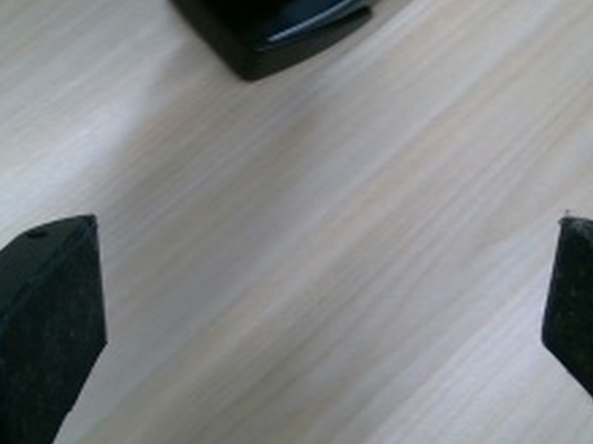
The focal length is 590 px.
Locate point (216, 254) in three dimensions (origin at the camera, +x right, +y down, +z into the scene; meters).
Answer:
(-0.023, 0.009, 0.168)

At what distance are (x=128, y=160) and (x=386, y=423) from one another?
0.349 feet

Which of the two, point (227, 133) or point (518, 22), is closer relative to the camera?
point (227, 133)

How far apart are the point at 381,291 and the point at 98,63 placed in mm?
111

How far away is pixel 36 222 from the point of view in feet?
0.535

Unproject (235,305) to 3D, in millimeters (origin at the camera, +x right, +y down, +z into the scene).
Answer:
(-17, 24, 164)

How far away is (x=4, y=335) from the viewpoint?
70mm

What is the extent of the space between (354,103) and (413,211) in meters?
0.040

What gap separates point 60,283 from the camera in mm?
87

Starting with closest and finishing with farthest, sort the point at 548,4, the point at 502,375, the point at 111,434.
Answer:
the point at 111,434, the point at 502,375, the point at 548,4

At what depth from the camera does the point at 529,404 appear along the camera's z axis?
0.552 ft

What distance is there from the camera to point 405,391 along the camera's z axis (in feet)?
0.538

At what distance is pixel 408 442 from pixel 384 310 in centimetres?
3.7

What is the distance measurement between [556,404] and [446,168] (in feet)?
0.258

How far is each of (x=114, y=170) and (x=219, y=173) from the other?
31 millimetres

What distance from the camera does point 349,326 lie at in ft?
0.549

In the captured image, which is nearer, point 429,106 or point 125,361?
point 125,361

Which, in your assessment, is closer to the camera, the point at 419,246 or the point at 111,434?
the point at 111,434

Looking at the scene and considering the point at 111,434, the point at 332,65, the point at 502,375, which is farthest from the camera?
the point at 332,65

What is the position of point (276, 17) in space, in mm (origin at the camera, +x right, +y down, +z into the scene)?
(-6, -62, 180)

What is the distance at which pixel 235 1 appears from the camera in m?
0.180

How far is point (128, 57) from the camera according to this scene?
0.603 ft

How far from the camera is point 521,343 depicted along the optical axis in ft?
0.570
